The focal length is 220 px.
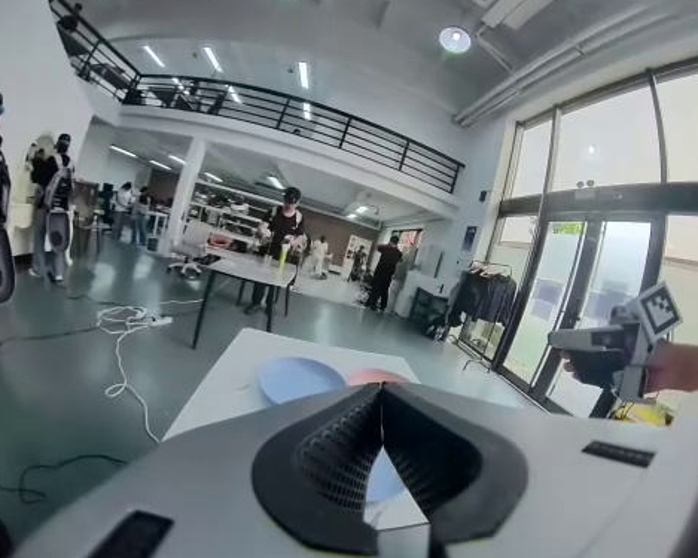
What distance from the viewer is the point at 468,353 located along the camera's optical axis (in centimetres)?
341.9

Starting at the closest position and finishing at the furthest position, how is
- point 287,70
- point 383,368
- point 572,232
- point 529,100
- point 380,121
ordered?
1. point 383,368
2. point 572,232
3. point 529,100
4. point 380,121
5. point 287,70

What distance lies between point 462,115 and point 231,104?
5117mm

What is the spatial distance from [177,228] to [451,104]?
6433 mm

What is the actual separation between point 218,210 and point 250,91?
282.6cm

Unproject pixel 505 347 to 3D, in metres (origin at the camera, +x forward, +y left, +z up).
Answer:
(2.731, -2.231, -1.016)

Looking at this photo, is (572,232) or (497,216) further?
(497,216)

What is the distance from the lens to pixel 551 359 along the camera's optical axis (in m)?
1.98

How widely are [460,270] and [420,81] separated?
172.59 inches

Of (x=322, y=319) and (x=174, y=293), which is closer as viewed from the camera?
(x=174, y=293)

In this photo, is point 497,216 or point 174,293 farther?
point 497,216

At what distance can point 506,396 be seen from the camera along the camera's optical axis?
7.156ft

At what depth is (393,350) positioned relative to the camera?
9.815 ft

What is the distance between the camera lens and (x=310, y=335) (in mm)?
2765

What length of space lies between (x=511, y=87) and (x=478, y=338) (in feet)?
15.38

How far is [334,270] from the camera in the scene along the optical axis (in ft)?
20.76

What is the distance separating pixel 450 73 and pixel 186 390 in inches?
278.72

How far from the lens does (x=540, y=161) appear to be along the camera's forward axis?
271.0 centimetres

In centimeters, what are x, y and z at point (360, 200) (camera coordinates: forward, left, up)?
(547.2, -27.7, 198.7)

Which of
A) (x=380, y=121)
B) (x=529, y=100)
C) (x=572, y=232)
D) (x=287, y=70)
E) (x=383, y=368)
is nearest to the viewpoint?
(x=383, y=368)

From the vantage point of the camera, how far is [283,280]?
1929 mm

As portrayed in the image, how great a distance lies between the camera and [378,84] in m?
4.05

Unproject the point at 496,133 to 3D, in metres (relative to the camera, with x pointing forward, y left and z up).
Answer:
(3.450, -2.885, 2.958)
